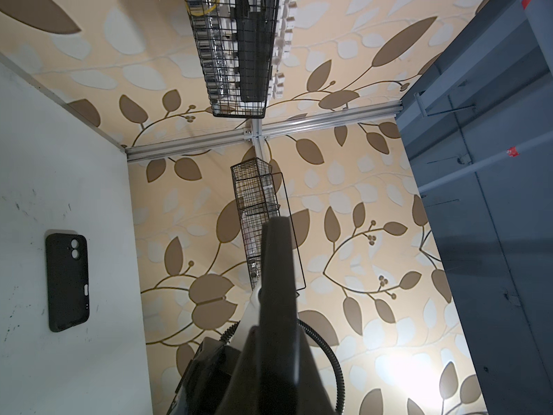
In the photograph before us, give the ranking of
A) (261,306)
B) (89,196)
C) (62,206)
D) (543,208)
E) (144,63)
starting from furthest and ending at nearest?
(543,208) > (89,196) > (144,63) > (62,206) > (261,306)

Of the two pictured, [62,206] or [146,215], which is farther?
[146,215]

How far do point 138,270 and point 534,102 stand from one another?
3.23m

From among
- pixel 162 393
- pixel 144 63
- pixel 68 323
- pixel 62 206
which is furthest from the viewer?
pixel 162 393

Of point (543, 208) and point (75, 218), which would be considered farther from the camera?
point (543, 208)

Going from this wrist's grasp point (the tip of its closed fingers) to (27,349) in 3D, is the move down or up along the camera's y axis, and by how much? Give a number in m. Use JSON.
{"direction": "down", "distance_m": 0.134}

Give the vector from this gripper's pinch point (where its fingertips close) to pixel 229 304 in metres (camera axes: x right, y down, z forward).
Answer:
(-0.143, 0.227, 0.616)

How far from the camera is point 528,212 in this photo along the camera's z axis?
7.290ft

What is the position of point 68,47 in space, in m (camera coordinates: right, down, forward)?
(-0.362, -0.261, 0.404)

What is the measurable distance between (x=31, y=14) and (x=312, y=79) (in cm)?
54.5

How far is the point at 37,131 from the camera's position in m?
0.41

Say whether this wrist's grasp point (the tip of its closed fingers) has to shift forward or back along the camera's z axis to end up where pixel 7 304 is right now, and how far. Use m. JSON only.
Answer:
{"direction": "forward", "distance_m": 0.214}

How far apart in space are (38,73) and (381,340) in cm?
102.4

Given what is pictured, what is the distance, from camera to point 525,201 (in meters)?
2.24

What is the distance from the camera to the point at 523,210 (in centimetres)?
226.3

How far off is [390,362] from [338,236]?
1.259 feet

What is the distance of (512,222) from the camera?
2366 mm

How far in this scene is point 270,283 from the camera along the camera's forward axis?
2.62 inches

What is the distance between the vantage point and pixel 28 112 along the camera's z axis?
397mm

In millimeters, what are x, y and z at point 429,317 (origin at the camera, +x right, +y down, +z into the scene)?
(486, 326, 733)

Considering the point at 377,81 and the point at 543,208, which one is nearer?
the point at 377,81

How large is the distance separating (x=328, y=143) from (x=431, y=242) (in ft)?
1.55

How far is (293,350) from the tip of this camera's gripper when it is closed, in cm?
4.3

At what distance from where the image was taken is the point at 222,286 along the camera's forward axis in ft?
2.36

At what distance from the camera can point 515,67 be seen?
7.083 ft

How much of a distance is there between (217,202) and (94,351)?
0.45 metres

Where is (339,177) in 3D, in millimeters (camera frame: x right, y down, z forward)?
(220, -95, 802)
